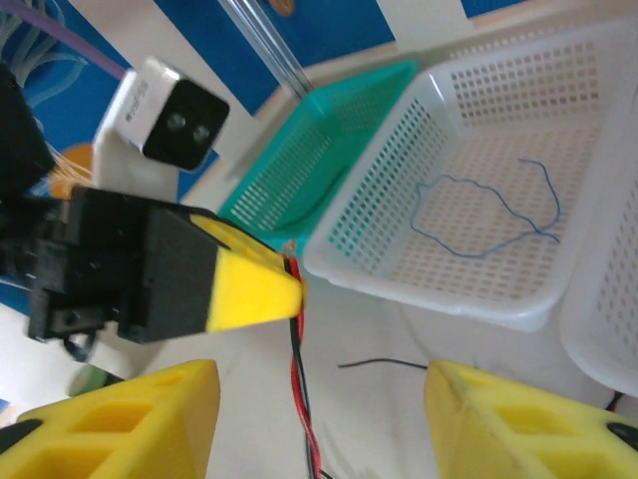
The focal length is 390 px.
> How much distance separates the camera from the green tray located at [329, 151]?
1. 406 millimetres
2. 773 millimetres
2.
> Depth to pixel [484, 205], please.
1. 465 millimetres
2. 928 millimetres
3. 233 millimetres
1.
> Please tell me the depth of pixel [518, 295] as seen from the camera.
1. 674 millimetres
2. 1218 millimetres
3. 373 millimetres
3.
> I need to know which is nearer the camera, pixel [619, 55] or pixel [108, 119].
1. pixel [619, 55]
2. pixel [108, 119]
2.
